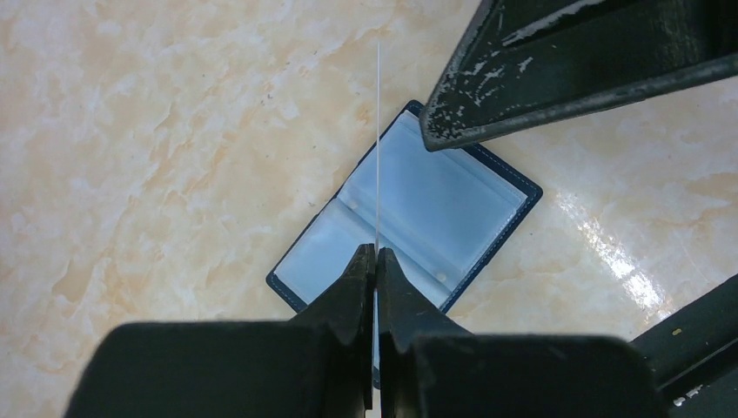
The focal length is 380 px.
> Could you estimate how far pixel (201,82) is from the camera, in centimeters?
Depth: 29.1 centimeters.
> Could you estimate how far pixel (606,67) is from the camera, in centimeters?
Depth: 8.8 centimeters.
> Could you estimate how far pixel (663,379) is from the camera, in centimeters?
Depth: 20.7 centimeters.
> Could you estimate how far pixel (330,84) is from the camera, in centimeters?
Depth: 26.8 centimeters.
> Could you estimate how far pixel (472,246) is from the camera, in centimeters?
Depth: 22.4 centimeters.
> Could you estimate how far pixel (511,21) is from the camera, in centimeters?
Depth: 9.9 centimeters.
